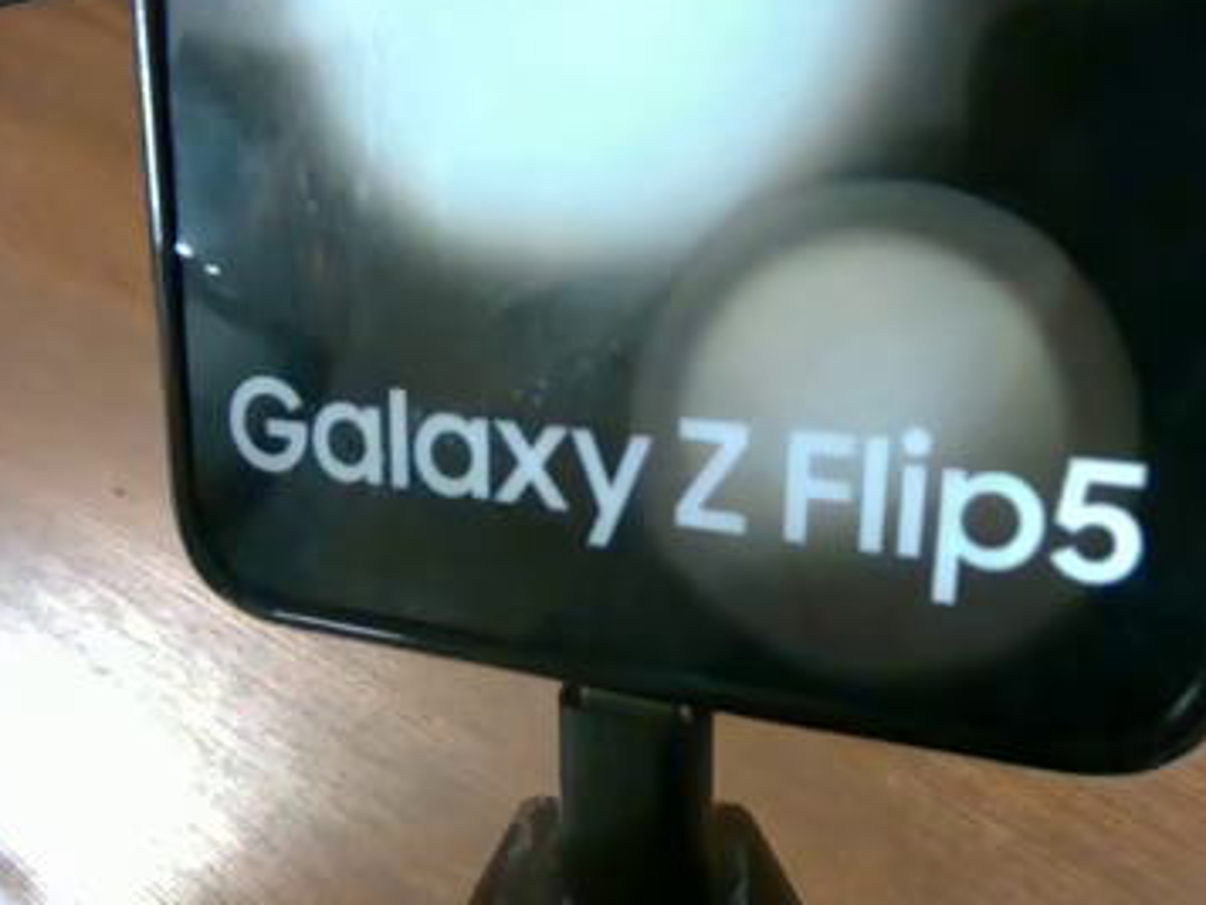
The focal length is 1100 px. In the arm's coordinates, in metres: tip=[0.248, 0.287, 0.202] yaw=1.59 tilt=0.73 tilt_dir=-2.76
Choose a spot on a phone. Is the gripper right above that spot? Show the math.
Phone: at (743, 174)
Spot straight below the gripper: (658, 858)
Gap right in the picture: about 0.020 m
Gap up in the picture: about 0.040 m
Picture right, in the arm's axes = (cos(yaw), sin(yaw)) = (cos(1.59), sin(1.59)) = (-0.019, 1.000)
Picture up, in the arm's axes = (-sin(yaw), cos(yaw)) = (-1.000, -0.019)
Move = gap right * picture right + gap up * picture up = 0.020 * (-0.019, 1.000) + 0.040 * (-1.000, -0.019) = (-0.040, 0.019) m
New position = tip + move = (0.248, 0.287) + (-0.040, 0.019) = (0.208, 0.306) m
Distance to move = sqrt((-0.040)^2 + 0.019^2) = 0.044 m
Lined up (within 0.02 m)? 0.044 >= 0.02, so no
